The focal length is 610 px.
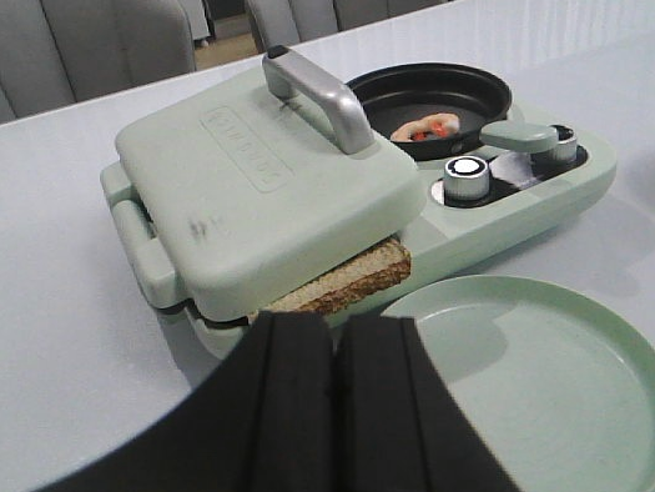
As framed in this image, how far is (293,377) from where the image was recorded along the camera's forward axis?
9.5 cm

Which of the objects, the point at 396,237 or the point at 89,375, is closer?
the point at 396,237

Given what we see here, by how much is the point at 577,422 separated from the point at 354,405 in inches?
12.18

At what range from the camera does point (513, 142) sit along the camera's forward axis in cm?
43.3

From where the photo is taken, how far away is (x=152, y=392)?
41.9 centimetres

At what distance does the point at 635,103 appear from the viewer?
660 mm

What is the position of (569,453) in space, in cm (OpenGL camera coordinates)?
(13.2, -11.3, -33.9)

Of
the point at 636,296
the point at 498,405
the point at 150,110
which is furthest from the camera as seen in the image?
the point at 150,110

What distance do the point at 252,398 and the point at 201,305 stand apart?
28.6cm

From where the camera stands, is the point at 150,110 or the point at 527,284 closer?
the point at 527,284

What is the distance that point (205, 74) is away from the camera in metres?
0.882

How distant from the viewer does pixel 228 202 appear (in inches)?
15.81

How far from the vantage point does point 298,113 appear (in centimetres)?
46.3

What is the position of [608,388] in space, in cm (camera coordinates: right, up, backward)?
(16.7, -8.5, -36.8)

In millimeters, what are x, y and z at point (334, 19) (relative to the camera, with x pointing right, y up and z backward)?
(17, 528, -1410)

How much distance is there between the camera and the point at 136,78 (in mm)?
1254

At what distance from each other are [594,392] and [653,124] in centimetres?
37.1

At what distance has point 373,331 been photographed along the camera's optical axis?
109 millimetres

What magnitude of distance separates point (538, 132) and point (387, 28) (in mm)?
590

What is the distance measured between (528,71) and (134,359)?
58.2 cm

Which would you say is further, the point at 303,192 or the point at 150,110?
the point at 150,110

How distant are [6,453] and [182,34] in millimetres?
960

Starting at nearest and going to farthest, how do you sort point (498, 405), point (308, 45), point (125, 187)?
point (498, 405), point (125, 187), point (308, 45)
